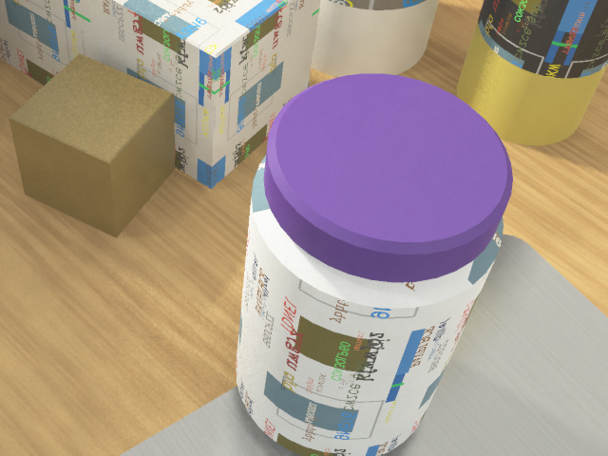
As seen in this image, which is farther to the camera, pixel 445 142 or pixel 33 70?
pixel 33 70

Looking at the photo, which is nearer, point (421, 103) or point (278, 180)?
point (278, 180)

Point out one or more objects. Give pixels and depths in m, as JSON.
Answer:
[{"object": "jar", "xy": [364, 259], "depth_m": 0.204}]

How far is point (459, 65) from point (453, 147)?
8.51 inches

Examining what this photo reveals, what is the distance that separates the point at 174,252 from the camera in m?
0.335

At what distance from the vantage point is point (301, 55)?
36.4 centimetres

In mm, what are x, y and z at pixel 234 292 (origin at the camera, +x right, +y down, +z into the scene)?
(-26, 24, 326)

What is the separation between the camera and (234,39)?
0.310m

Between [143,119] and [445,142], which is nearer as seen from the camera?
[445,142]

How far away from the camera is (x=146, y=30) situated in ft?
1.042

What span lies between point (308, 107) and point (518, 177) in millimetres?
181

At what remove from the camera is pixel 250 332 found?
258mm

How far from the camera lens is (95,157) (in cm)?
30.5

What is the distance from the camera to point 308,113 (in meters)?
0.224

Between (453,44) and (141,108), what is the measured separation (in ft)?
0.602

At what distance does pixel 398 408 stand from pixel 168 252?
119 millimetres

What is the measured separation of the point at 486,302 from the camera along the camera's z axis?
13.20 inches

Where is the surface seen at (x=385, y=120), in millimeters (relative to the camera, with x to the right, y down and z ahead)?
(21, -28, 226)
